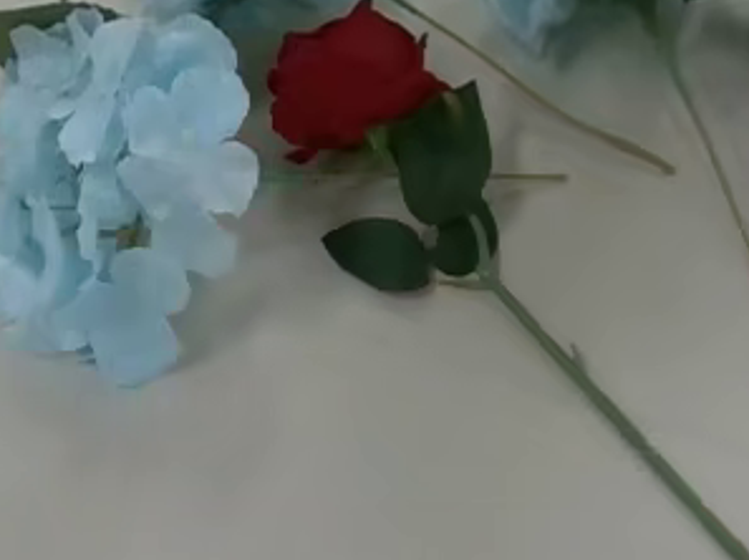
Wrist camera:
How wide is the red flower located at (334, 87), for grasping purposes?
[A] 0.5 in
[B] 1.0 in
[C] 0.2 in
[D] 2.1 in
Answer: D
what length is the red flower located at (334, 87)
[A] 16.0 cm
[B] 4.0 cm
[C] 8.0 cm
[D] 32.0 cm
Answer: C
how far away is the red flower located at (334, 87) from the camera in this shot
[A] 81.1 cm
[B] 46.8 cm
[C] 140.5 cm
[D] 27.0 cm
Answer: B
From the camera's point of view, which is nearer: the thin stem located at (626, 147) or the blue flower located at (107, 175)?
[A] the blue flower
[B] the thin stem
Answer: A
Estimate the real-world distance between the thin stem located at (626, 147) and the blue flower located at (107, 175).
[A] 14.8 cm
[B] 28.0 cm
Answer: B
